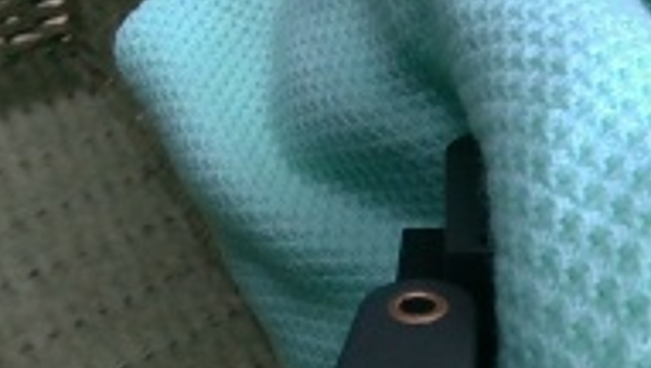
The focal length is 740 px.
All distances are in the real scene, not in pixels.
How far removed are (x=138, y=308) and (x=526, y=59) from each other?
0.249 m

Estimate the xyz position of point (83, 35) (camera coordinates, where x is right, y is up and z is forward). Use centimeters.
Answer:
(-10.9, 6.9, 36.3)

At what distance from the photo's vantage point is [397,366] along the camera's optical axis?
6.7cm

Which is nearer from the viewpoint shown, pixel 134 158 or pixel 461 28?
pixel 461 28

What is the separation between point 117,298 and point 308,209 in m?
0.192

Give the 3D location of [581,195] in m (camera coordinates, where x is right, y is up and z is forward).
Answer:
(0.025, -0.001, 0.070)

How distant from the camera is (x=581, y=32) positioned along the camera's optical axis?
78mm

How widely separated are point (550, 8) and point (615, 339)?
3.9 centimetres

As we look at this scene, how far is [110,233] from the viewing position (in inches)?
12.63

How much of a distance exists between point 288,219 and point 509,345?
67 millimetres

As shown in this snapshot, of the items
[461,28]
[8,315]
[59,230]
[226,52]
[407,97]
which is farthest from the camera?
[59,230]

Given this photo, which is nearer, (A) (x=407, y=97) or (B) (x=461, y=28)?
(B) (x=461, y=28)

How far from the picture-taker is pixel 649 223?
0.216 ft

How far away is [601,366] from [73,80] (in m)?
0.338

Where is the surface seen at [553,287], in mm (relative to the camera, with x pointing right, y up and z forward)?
(22, -10, 68)

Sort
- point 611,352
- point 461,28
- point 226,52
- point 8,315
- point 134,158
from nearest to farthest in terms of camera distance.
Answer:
point 611,352, point 461,28, point 226,52, point 8,315, point 134,158

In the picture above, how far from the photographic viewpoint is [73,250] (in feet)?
1.028

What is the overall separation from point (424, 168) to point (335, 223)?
2.3 cm

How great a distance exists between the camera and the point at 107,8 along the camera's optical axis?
31.3cm

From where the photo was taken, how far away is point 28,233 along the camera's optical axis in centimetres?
31.5

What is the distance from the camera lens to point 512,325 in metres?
0.071

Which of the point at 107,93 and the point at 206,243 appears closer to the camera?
the point at 206,243

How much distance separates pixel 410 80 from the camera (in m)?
0.110
